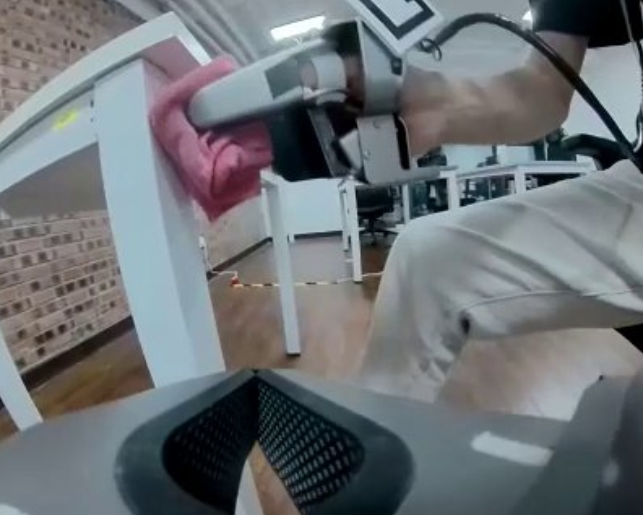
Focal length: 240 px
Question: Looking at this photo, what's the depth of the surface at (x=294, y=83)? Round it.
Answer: About 13 centimetres.

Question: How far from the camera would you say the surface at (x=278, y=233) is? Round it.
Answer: About 89 centimetres.

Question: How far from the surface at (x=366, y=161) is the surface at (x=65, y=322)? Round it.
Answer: About 140 centimetres.

